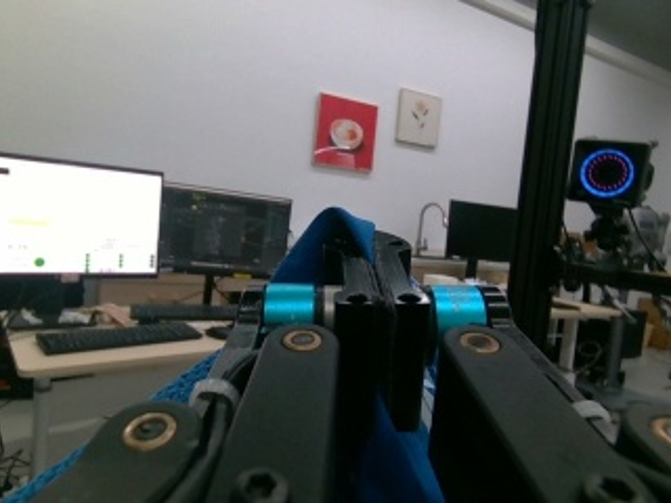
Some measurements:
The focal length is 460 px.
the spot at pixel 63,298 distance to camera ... 1.52 m
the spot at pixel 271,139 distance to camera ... 3.03 m
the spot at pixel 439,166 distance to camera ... 3.70 m
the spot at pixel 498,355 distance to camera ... 0.07 m
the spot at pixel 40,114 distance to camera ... 2.40 m
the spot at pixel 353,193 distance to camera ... 3.36 m
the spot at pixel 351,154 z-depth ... 3.33 m
